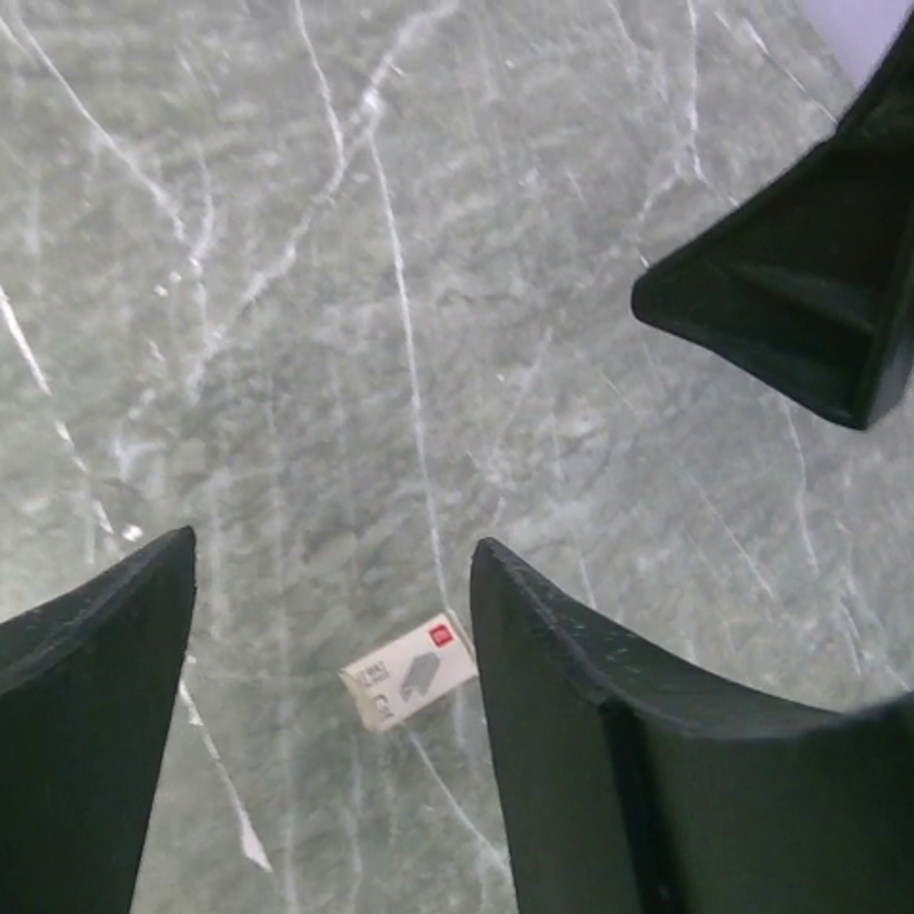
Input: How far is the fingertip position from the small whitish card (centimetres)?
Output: 18.7 cm
